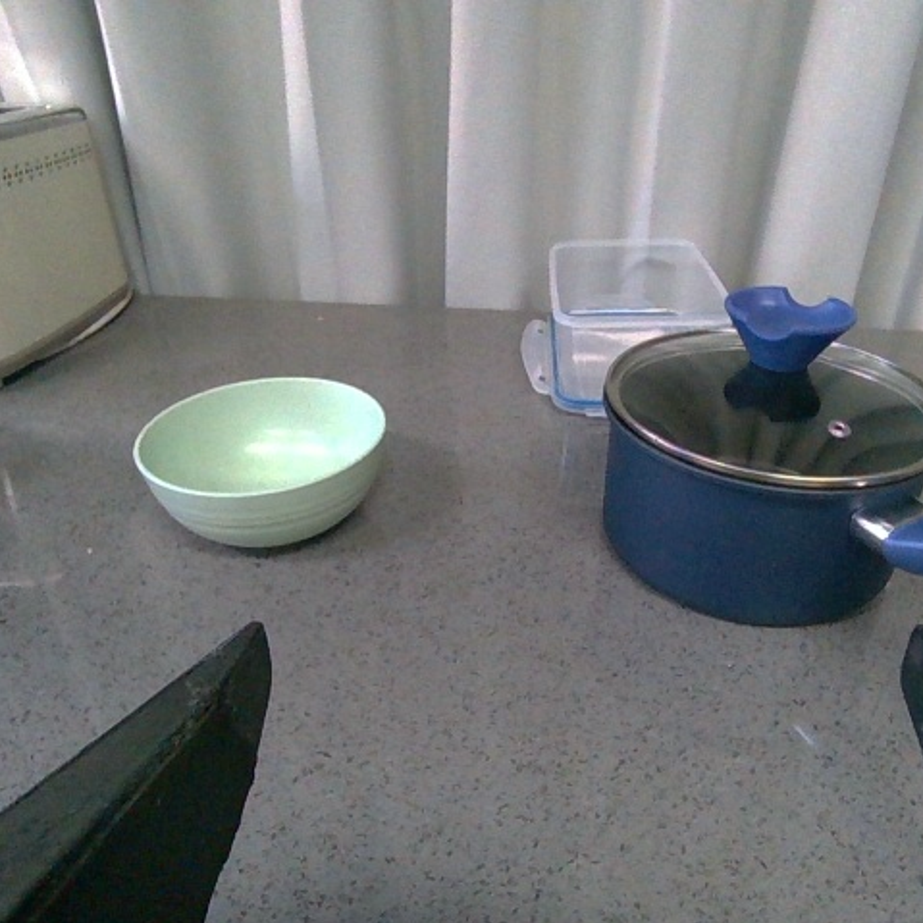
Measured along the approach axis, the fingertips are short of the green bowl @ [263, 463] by 34.4 cm.
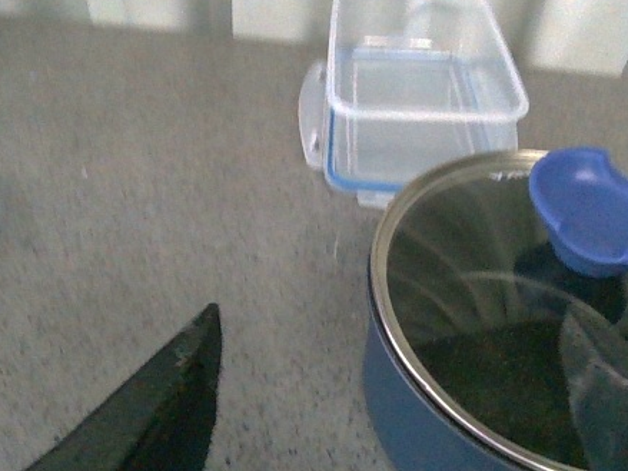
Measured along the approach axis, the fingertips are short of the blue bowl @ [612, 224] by 11.5 cm.
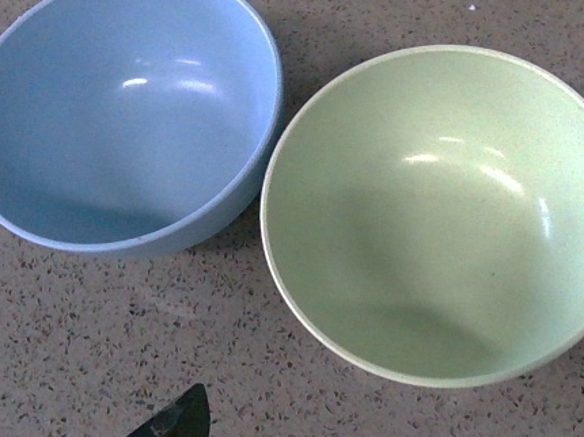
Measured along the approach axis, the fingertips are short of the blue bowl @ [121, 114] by 19.8 cm.
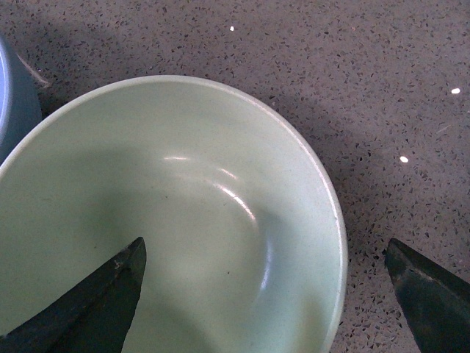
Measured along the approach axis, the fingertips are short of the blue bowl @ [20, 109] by 4.2 cm.
